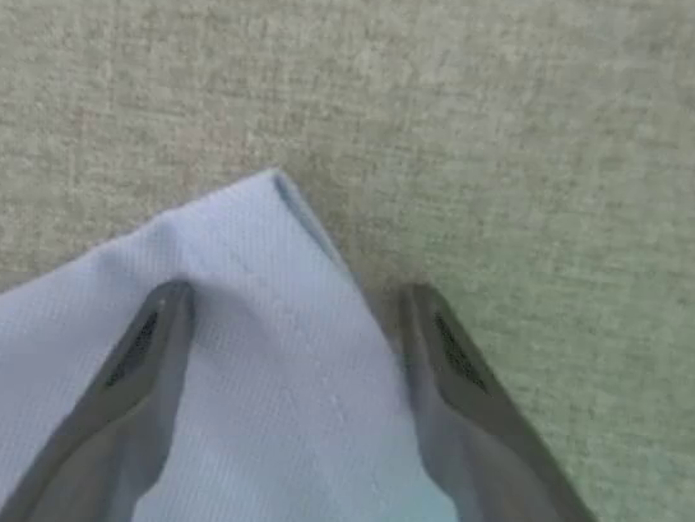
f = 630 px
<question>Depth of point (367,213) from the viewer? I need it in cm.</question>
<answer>Approx. 8.9 cm</answer>
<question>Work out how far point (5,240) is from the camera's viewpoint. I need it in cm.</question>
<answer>Approx. 9.0 cm</answer>
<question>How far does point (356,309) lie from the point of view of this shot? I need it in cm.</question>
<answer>Approx. 9.3 cm</answer>
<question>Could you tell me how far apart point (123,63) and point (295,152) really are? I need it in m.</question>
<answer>Approx. 0.027 m</answer>
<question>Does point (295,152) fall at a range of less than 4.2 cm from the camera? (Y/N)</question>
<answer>N</answer>
